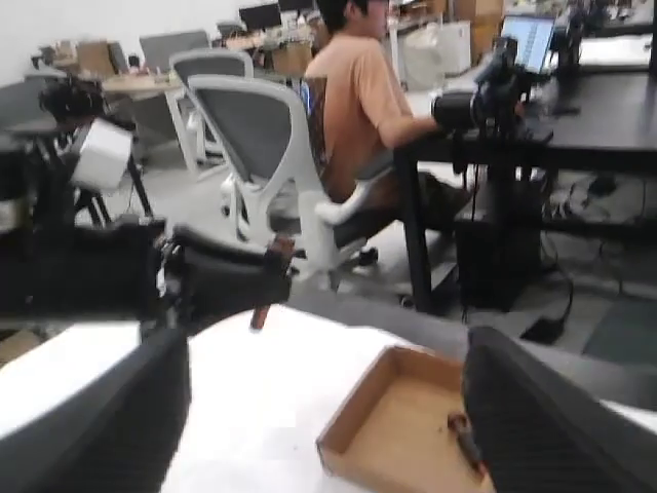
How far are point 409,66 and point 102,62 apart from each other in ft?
9.417

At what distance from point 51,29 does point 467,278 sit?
4.222 m

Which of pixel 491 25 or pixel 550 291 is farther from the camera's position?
pixel 491 25

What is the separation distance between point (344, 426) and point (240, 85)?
1.082 metres

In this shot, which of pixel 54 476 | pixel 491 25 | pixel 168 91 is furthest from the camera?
pixel 491 25

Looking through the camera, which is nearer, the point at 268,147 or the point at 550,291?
the point at 268,147

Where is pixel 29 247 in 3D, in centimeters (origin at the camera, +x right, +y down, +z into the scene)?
(-15.9, 1.2, 27.1)

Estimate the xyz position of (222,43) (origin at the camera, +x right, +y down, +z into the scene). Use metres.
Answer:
(-0.772, -1.301, 3.653)

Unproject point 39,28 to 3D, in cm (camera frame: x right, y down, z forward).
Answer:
(-240.9, -163.1, 423.2)

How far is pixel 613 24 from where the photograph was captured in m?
2.224

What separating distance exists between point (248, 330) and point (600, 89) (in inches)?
55.00

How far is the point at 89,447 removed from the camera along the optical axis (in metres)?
0.072

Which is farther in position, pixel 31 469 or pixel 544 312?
pixel 544 312

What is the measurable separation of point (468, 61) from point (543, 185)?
385.5 centimetres

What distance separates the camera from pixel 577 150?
1.180 metres

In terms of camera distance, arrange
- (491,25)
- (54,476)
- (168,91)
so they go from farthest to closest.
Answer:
(491,25)
(168,91)
(54,476)

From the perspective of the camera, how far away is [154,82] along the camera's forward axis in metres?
3.651

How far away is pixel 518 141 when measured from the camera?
1246 mm

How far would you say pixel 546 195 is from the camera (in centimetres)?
209.8

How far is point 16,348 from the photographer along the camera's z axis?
1808 mm

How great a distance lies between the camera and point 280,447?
0.519 m

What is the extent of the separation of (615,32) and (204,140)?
2114mm

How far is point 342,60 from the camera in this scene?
1520 mm
